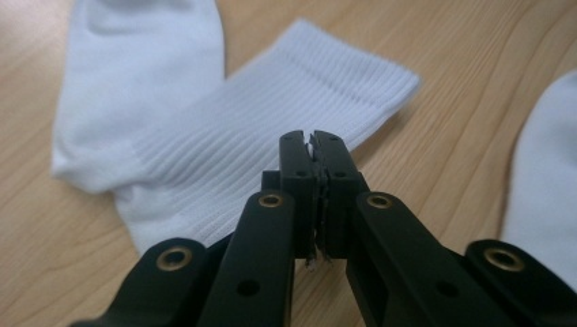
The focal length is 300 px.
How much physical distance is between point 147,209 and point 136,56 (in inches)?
3.64

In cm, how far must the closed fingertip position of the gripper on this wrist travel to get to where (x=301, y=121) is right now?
1.7

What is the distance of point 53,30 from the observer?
16.6 centimetres

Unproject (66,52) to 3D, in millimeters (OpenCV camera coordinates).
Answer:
(-121, -60, 159)

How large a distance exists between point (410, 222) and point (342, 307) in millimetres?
51

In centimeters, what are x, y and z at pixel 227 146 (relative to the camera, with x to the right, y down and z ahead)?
(-2.2, -0.6, 10.7)

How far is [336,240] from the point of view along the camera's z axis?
3.29 inches

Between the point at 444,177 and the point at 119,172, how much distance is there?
0.425 feet

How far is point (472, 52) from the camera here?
0.144 meters

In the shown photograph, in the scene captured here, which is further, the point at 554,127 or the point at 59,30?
the point at 59,30

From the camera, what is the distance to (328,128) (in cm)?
11.6

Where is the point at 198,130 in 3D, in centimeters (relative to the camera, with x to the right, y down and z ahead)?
(-3.8, -1.4, 12.3)

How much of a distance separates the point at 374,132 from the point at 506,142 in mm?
55

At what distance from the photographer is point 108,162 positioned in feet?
0.386

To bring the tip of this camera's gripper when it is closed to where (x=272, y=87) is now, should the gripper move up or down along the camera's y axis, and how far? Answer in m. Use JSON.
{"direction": "up", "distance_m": 0.029}

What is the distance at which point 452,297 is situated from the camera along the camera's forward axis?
0.159 ft

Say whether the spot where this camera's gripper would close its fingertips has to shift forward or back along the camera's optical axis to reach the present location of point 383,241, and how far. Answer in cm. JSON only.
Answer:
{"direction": "back", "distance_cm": 4.6}

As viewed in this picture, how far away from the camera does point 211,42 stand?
15.2 centimetres

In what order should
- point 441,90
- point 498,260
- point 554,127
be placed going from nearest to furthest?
point 498,260, point 554,127, point 441,90

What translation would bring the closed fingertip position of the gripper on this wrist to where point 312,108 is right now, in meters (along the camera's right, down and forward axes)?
(0.005, -0.018, 0.016)

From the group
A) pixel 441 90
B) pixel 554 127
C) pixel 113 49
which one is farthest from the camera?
pixel 113 49

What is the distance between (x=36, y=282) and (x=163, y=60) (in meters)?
0.110

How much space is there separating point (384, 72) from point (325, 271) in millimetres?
86

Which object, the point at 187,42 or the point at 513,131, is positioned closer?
the point at 513,131

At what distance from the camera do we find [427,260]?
2.22 inches

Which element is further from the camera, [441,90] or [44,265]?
[441,90]

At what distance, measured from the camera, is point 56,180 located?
5.01 inches
